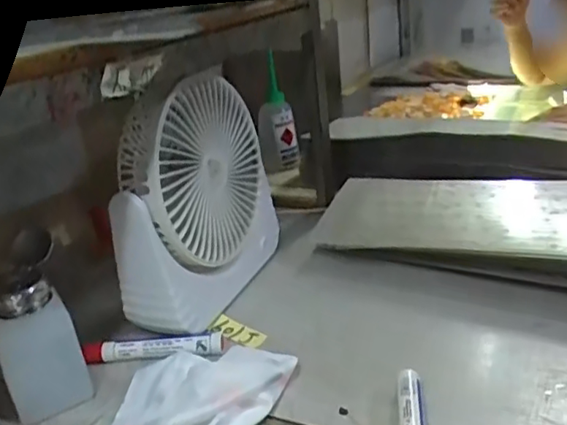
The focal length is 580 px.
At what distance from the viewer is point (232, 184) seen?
53.2 centimetres

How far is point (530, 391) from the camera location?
15.32 inches

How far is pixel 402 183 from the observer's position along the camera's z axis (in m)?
0.60

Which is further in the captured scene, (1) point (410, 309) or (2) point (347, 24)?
(2) point (347, 24)

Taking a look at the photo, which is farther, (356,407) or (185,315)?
(185,315)

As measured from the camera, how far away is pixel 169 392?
413 millimetres

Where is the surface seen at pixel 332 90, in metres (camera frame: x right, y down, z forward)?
(0.108, -0.266, 1.271)

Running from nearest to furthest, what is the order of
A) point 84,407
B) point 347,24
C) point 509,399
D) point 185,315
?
point 509,399
point 84,407
point 185,315
point 347,24

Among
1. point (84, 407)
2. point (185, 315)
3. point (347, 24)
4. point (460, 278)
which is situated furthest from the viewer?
point (347, 24)

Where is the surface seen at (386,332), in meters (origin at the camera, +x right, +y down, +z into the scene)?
(0.083, 0.097, 0.471)

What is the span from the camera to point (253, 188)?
566mm

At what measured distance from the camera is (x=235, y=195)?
53.3 centimetres

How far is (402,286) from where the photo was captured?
53.5 centimetres

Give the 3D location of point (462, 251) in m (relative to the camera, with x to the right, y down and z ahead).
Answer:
(0.155, 0.034, 0.504)

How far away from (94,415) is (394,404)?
0.695 ft

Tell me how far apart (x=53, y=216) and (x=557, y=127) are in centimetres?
60.5

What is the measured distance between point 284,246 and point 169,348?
7.43 inches

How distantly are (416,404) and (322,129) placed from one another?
364mm

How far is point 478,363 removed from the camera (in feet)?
1.39

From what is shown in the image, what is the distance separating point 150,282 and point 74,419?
11.3cm

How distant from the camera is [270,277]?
58.5 centimetres

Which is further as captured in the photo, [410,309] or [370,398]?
[410,309]

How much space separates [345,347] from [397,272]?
0.404ft
